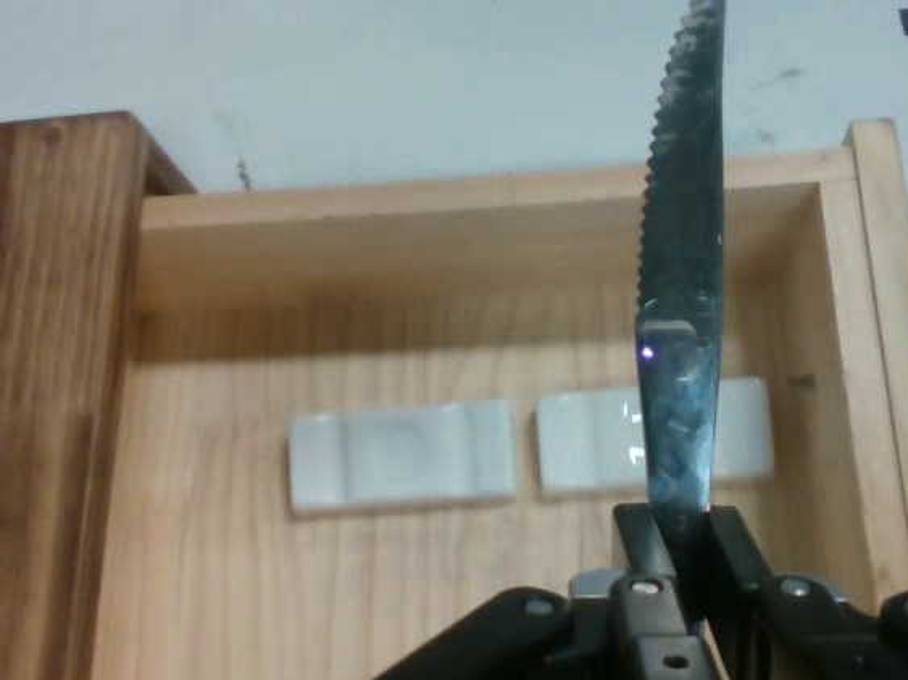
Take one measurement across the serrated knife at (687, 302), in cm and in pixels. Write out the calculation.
Real size ≈ 1.6 cm
Edge pixels: (637, 302), (723, 303)
Size in pixels = √((723 − 637)² + (303 − 302)²) = 86 px
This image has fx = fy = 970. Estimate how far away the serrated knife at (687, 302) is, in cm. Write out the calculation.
Distance from the camera = focal length × real size / size in pixels = 970 × 1.6 / 86 = 18.0 cm
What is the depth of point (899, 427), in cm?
36.5
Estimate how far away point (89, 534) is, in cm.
36.3
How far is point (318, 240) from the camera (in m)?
0.441
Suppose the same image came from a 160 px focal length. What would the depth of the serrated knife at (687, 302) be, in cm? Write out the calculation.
Distance from the camera = focal length × real size / size in pixels = 160 × 1.6 / 86 = 3.0 cm
